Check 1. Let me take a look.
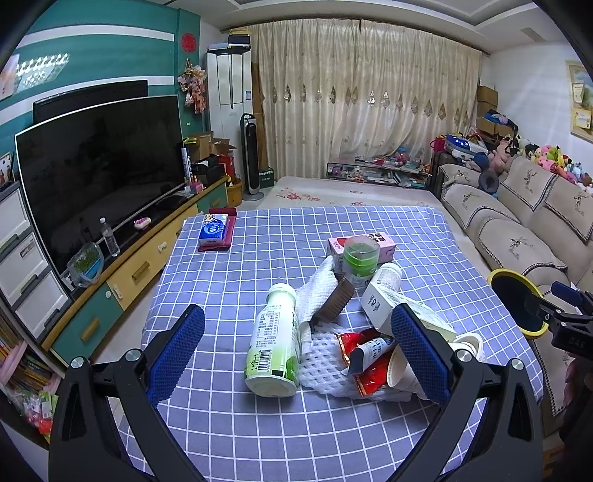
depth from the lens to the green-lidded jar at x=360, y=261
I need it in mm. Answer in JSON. {"value_mm": 332}
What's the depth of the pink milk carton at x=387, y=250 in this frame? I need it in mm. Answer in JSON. {"value_mm": 406}
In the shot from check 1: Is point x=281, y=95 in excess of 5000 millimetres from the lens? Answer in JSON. {"value": false}
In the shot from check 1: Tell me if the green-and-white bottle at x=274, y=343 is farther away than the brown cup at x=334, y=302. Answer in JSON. {"value": false}
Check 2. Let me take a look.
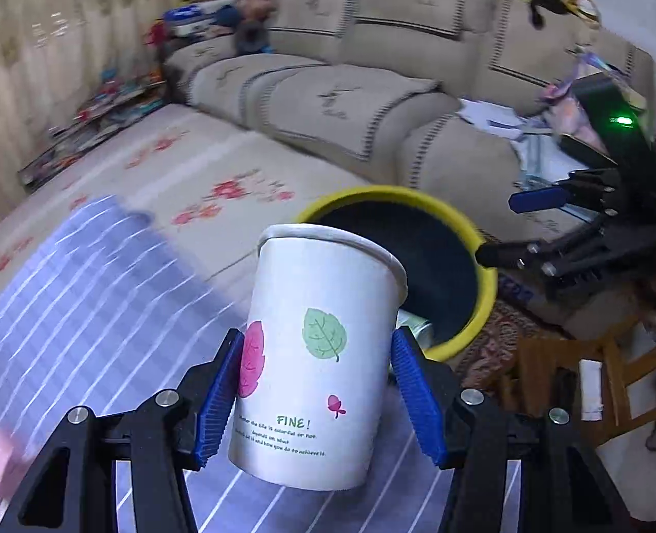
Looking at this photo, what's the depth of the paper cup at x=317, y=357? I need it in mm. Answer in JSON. {"value_mm": 89}
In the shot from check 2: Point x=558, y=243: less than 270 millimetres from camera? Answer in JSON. {"value": true}
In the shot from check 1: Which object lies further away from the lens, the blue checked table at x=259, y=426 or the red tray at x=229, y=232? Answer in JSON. {"value": "red tray"}
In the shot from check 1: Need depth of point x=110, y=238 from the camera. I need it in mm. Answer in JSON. {"value_mm": 976}
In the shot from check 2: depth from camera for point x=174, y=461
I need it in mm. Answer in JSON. {"value_mm": 53}
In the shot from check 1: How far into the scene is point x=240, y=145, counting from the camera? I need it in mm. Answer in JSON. {"value_mm": 2352}
